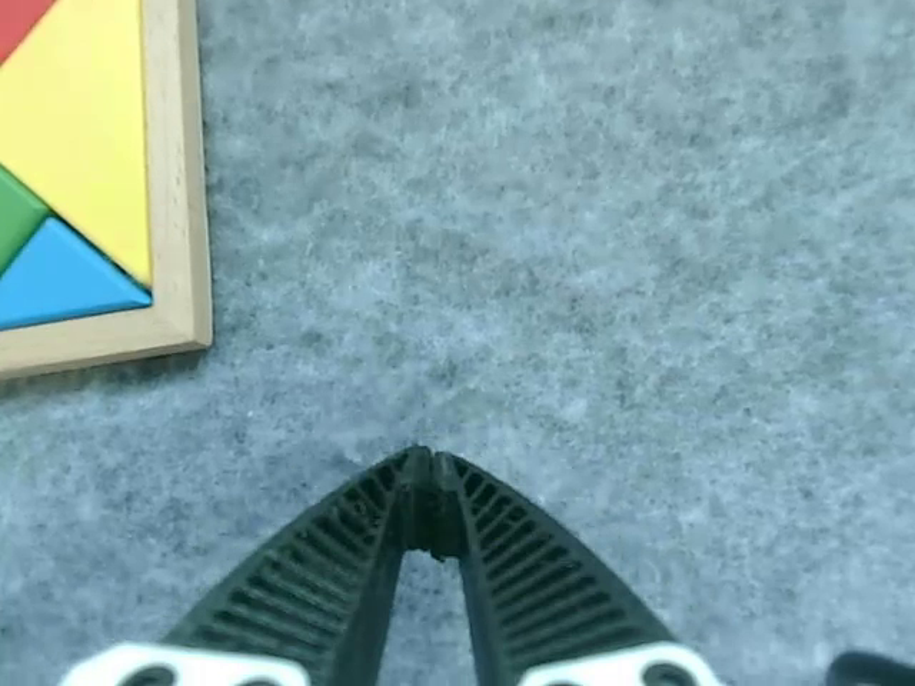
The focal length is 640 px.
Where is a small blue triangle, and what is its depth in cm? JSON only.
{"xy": [59, 279], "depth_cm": 14.4}
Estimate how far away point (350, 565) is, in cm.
9.4
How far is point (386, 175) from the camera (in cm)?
14.8
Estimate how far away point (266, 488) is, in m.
0.140
